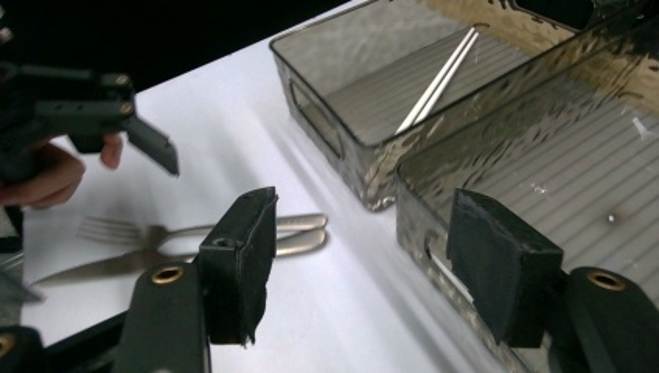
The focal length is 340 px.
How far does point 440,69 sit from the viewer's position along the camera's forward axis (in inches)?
13.72

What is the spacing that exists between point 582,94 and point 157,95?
0.423 m

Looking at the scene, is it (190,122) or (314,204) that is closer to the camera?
(314,204)

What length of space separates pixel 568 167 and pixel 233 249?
0.915ft

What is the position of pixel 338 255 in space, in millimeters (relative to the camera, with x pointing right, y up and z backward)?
(6, -50, -244)

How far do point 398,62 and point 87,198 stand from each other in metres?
0.339

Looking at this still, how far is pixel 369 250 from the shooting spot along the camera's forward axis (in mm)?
242

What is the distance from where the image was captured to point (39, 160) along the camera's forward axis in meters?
0.225

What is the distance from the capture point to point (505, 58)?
1.134ft

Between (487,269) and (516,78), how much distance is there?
0.193 m

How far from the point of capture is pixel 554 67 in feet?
0.787

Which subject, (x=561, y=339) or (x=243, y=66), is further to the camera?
(x=243, y=66)

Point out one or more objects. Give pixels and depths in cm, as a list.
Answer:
- fork (146, 232): 27.8 cm

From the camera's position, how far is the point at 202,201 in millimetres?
293

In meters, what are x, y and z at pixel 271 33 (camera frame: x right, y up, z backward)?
(-0.083, 0.219, -0.482)

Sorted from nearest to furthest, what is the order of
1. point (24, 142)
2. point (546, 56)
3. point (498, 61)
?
point (24, 142), point (546, 56), point (498, 61)

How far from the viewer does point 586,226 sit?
0.227 meters

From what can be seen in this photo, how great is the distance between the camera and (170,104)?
1.263 feet
